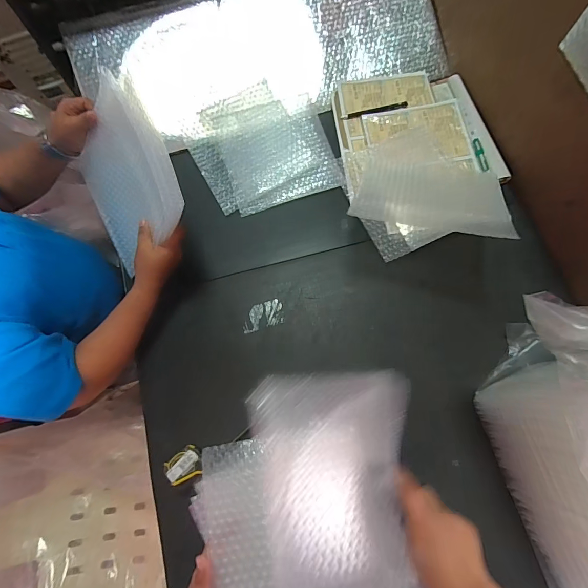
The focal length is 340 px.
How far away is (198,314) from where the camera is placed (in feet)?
2.061

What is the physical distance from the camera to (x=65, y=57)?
74.2 cm

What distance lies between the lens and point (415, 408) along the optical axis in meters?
0.584

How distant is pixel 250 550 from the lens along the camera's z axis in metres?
0.450

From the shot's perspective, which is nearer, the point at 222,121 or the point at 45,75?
the point at 222,121

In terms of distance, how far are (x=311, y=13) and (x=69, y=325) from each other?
83.1 centimetres

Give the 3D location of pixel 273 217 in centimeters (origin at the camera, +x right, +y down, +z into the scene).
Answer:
(-4.3, -16.2, 71.4)

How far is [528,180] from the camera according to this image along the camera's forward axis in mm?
630

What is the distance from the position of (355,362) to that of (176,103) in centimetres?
67.4

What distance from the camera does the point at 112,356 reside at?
55.8cm

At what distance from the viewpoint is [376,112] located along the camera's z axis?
0.756 metres

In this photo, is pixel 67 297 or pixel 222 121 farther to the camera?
pixel 222 121

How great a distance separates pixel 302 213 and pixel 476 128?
0.410 meters

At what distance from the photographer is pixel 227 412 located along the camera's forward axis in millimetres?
584

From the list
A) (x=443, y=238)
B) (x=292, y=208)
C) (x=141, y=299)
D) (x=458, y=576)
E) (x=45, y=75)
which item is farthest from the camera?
(x=45, y=75)

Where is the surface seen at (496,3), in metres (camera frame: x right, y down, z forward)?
(0.363, -0.522, 0.606)

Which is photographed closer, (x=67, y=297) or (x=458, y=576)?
(x=458, y=576)

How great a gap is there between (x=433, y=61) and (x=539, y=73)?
297 millimetres

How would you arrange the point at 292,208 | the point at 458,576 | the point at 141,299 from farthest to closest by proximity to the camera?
1. the point at 292,208
2. the point at 141,299
3. the point at 458,576

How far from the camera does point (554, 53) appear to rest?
526 mm

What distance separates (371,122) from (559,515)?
2.476 feet

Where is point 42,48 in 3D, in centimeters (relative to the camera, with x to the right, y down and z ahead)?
(-52.5, -51.3, 70.5)

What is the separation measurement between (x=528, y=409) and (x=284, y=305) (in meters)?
0.405
